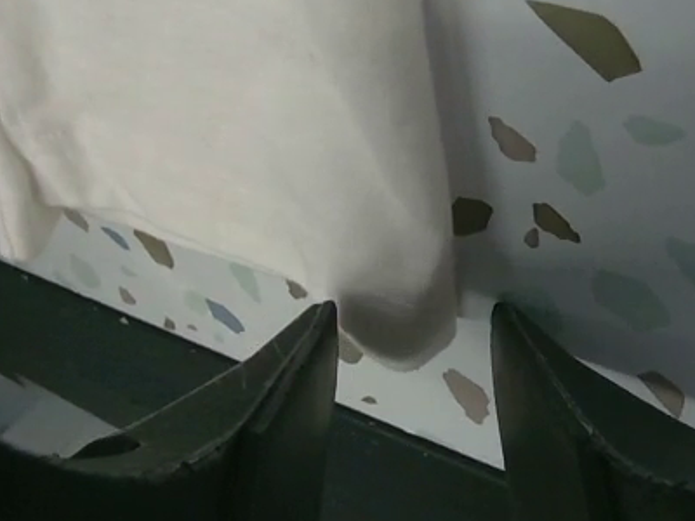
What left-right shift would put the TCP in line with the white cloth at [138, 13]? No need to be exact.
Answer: left 6 centimeters
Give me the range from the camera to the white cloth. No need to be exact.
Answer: 14 centimeters
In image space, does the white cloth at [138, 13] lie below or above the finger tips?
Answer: above
